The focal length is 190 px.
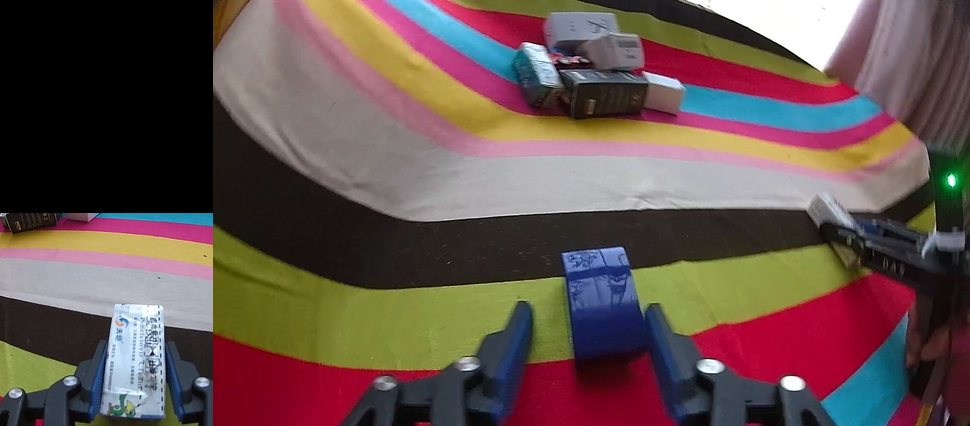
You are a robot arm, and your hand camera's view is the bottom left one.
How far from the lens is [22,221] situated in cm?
26.7

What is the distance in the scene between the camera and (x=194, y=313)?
0.513 feet

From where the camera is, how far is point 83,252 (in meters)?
0.221

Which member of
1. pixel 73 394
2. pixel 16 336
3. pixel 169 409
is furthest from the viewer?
pixel 16 336

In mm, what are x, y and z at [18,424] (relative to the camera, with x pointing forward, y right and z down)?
(58, -35, 40)

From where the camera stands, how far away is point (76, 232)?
24.8 cm

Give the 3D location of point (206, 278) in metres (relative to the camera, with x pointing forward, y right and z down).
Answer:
(0.176, 0.105, -0.043)

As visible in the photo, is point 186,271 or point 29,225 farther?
point 29,225

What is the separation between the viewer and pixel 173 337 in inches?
5.73

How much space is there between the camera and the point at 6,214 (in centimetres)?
25.6

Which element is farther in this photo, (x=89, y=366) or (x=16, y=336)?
(x=16, y=336)

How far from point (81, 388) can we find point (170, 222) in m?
0.247

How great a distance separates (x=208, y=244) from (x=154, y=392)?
8.05 inches

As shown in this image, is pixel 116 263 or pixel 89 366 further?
pixel 116 263

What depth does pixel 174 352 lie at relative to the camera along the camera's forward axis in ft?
0.333

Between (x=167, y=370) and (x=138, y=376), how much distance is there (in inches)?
0.69

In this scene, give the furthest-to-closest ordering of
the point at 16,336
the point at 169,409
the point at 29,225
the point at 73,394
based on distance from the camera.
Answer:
1. the point at 29,225
2. the point at 16,336
3. the point at 169,409
4. the point at 73,394

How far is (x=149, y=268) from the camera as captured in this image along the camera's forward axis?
0.635 feet

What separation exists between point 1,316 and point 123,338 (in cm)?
14.1

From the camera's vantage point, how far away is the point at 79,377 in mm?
87

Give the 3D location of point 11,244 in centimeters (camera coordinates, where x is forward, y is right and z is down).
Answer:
(26.0, -15.7, -11.5)

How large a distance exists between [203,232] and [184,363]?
0.206 meters

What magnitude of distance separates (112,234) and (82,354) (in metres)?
0.167
